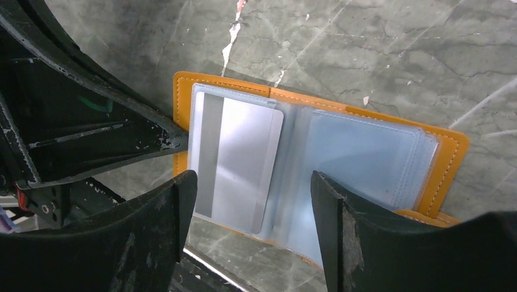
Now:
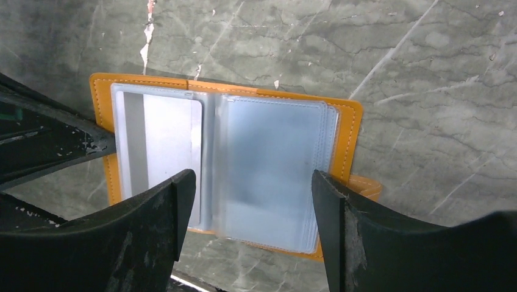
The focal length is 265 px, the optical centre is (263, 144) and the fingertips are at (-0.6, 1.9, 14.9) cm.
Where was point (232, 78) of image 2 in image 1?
[316, 89]
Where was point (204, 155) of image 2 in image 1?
[277, 166]
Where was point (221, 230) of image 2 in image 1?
[279, 241]
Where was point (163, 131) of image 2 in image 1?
[238, 136]
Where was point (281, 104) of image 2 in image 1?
[371, 125]
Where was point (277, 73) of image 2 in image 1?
[368, 89]
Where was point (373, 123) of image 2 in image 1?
[475, 157]
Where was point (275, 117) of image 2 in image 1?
[360, 137]
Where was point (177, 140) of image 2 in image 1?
[251, 147]
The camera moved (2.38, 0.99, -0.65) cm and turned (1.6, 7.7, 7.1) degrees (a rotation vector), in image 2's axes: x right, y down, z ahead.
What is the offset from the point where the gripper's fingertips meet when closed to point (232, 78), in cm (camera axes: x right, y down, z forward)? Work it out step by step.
Match in image 1: (316, 89)
Lens distortion: small
Without the rotation = (316, 89) rotated by (-1.6, -7.7, -7.1) degrees = (273, 94)
Disparity in x = 273 − 232 = 41 px
Pixels from centre = 273 − 263 = 10 px
Depth = (focal length × move right − pixels from centre × move ahead) / disparity = (265 × 2.38 − 10 × (-0.65)) / 41 = (630.7 − (-6.5)) / 41 = 637.2 / 41 = 15.5 cm
Right of the camera = (x − centre x) × depth / focal length = (232 − 263) × 15.5 / 265 = -1.8 cm
Down from the camera = (y − centre y) × depth / focal length = (78 − 144) × 15.5 / 265 = -3.9 cm
From the fingertips = (right, down, depth) − fingertips = (-1.8, -3.9, 15.5) − (-0.6, 1.9, 14.9) = (-1.2, -5.8, 0.6) cm
Between the fingers? no
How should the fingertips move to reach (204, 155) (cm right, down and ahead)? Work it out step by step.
Match in image 1: (277, 166)
Lens distortion: small
Without the rotation = (277, 166) rotated by (-1.6, -7.7, -7.1) degrees = (244, 174)
Disparity in x = 244 − 204 = 40 px
Pixels from centre = 244 − 263 = -19 px
Depth = (focal length × move right − pixels from centre × move ahead) / disparity = (265 × 2.38 − (-19) × (-0.65)) / 40 = (630.7 − 12.35) / 40 = 618.35 / 40 = 15.5 cm
Right of the camera = (x − centre x) × depth / focal length = (204 − 263) × 15.5 / 265 = -3.5 cm
Down from the camera = (y − centre y) × depth / focal length = (155 − 144) × 15.5 / 265 = 0.6 cm
From the fingertips = (right, down, depth) − fingertips = (-3.5, 0.6, 15.5) − (-0.6, 1.9, 14.9) = (-2.9, -1.3, 0.6) cm
Between the fingers? maybe
